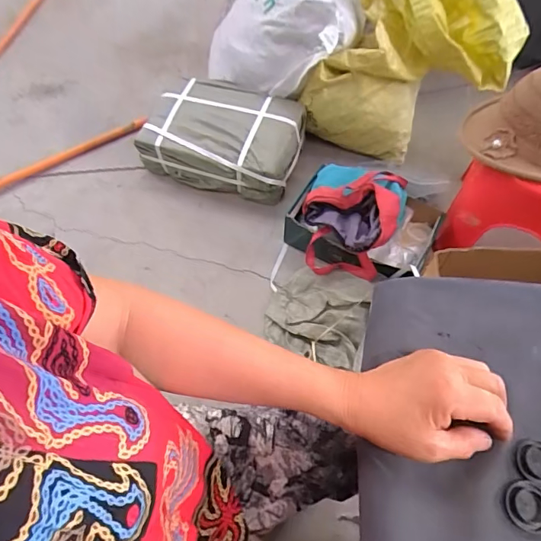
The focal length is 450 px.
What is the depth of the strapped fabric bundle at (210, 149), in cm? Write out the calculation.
Endpoints: (144, 123), (296, 164)
Physical span: about 40.7 cm
Span in pixels = sqrt((296 - 144)^2 + (164 - 123)^2) = 157 px
Depth = focal length * physical span / span in pixels = 450 * 40.7 / 157 = 116.7 cm
